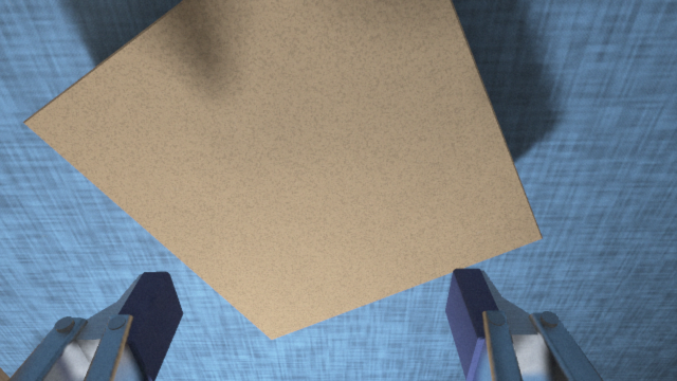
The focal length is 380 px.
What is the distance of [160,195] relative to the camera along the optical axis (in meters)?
0.200

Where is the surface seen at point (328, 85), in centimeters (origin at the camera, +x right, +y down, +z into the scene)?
(-0.4, -4.6, 16.6)

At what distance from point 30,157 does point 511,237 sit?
32.2cm

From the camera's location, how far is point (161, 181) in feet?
0.641

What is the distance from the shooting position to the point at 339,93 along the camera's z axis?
169 millimetres

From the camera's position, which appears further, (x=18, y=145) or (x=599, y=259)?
(x=599, y=259)

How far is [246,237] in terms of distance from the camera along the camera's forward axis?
0.217 metres

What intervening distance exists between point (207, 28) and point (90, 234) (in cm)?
23.6

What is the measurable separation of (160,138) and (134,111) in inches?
0.61

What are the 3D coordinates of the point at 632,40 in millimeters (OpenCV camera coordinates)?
(170, -87, 221)

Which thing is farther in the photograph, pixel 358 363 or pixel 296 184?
pixel 358 363

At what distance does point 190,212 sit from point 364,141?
10.2 centimetres

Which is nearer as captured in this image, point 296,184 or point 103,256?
point 296,184

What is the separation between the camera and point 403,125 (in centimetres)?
17.7

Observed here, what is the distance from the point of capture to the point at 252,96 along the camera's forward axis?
0.170 meters

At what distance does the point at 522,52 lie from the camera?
0.739 ft

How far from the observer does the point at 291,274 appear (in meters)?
0.234
